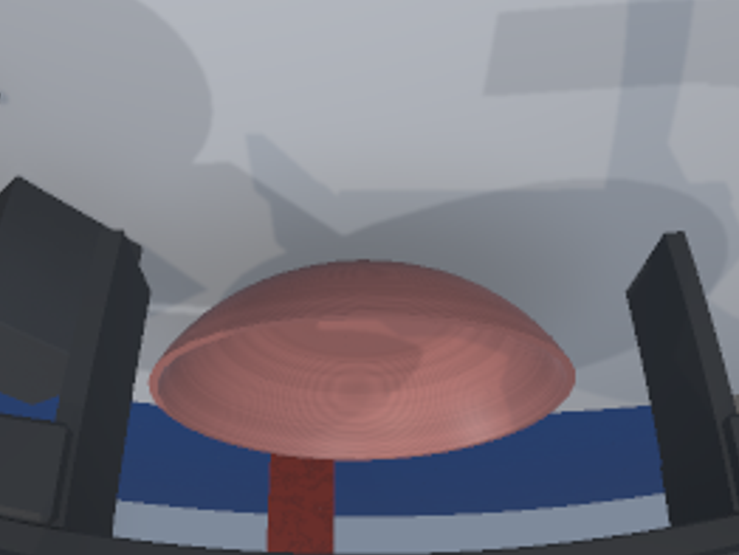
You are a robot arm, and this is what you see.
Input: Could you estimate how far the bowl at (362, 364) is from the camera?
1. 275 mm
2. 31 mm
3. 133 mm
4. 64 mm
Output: 1.
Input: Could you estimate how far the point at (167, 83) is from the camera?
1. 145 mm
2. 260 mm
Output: 1.
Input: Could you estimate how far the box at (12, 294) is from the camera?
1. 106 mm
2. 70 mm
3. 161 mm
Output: 3.
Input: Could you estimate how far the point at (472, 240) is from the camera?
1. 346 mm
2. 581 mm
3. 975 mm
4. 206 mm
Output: 4.
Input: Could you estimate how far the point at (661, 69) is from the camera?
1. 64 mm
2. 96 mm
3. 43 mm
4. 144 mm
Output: 4.
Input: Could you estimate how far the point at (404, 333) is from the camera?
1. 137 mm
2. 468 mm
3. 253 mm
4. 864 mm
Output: 3.
